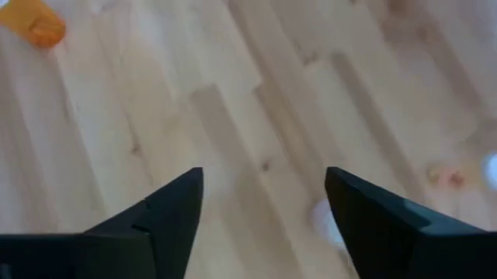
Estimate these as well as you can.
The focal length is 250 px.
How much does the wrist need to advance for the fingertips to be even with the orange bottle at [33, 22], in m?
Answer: 0.147 meters
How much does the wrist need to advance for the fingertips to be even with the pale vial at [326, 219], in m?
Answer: 0.087 meters
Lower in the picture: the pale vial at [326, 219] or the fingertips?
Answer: The pale vial at [326, 219]
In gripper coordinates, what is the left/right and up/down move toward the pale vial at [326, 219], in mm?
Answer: Right 59 millimeters and down 90 millimeters
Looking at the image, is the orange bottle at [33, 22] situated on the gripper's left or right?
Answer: Left
